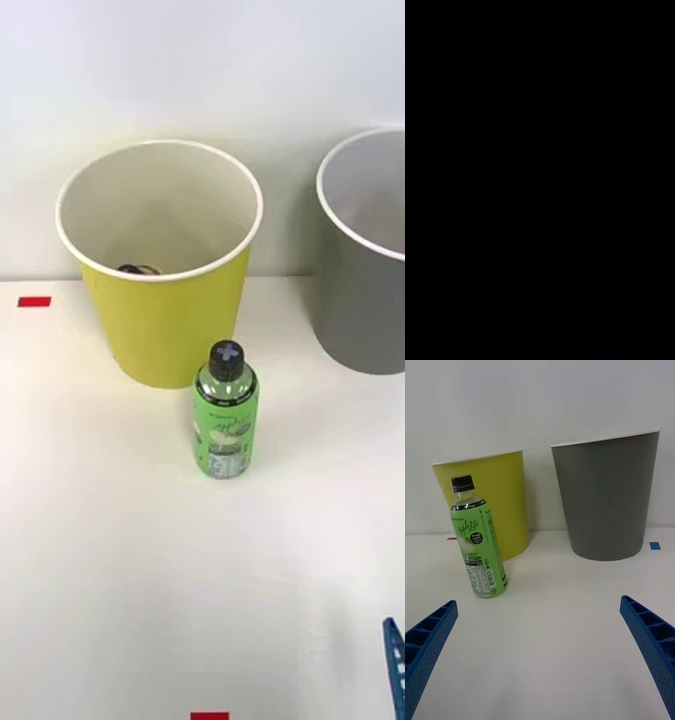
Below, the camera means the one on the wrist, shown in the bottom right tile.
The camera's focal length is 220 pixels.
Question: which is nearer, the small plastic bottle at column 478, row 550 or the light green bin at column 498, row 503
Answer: the small plastic bottle

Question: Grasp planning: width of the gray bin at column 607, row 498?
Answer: 17 centimetres

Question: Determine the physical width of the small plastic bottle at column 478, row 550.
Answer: 6 centimetres

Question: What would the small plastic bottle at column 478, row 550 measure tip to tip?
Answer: 20 centimetres

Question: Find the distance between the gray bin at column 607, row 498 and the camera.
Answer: 39 centimetres

